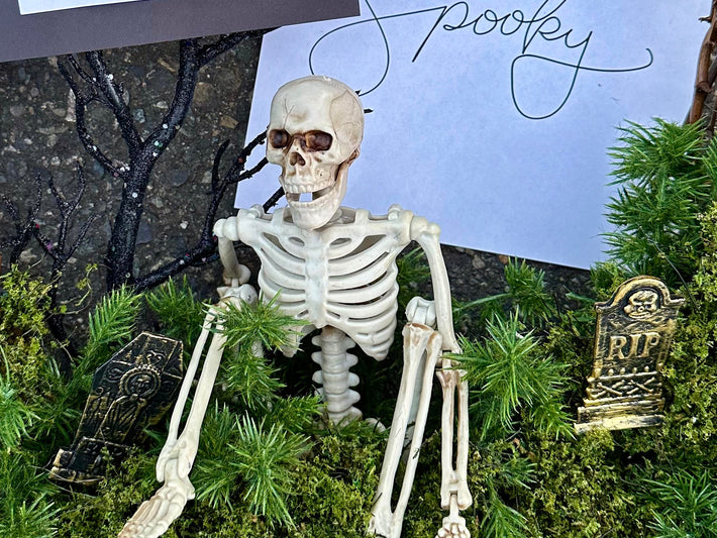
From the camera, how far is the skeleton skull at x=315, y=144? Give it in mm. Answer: Looks like 514 millimeters.
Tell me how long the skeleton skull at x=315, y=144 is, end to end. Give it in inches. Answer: Maybe 2.5 inches.
